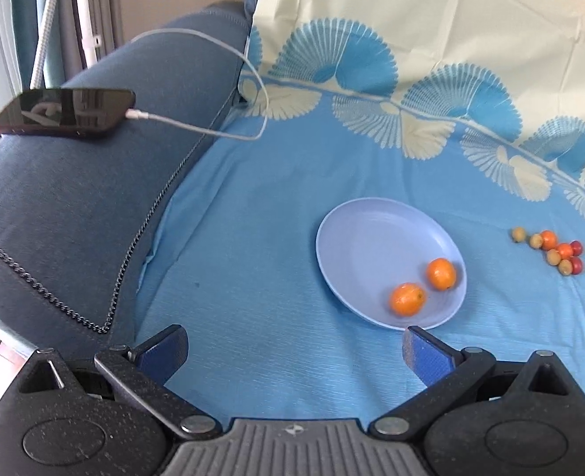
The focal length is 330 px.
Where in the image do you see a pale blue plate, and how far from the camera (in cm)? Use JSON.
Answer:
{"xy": [351, 236], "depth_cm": 40.4}

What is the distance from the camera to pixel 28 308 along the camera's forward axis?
0.174 m

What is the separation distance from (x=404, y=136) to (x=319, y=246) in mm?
336

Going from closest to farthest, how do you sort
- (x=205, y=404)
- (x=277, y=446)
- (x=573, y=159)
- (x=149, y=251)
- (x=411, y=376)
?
(x=277, y=446) < (x=205, y=404) < (x=411, y=376) < (x=149, y=251) < (x=573, y=159)

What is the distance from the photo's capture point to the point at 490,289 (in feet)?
1.257

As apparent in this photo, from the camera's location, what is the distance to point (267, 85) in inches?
24.25

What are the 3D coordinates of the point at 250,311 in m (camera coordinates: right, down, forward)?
(-0.043, 0.074, 0.329)

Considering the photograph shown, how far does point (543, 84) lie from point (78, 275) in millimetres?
865

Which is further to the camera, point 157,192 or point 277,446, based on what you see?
point 157,192

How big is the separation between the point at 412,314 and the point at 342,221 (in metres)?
0.144

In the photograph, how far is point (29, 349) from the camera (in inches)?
7.71

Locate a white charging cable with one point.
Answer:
(237, 52)

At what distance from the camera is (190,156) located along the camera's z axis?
43.1cm

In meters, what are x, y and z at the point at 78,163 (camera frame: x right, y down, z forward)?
(-0.186, -0.066, 0.237)

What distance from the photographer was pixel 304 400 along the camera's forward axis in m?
0.277

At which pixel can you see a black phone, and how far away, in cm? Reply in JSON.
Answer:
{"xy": [63, 113], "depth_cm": 24.4}

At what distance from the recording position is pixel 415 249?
405 mm

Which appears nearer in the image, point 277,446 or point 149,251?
point 277,446

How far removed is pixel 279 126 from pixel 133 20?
2.165 feet

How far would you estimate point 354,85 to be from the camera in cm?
61.5
